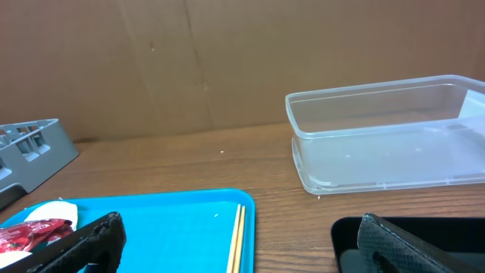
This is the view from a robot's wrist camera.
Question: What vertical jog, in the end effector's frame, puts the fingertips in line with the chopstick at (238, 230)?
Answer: 17.6 cm down

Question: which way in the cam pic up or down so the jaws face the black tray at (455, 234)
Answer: down

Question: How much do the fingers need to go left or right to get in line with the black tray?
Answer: 21.8 cm right

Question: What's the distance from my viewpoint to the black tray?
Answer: around 24.8 cm

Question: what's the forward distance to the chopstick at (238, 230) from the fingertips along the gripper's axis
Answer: around 17.0 cm

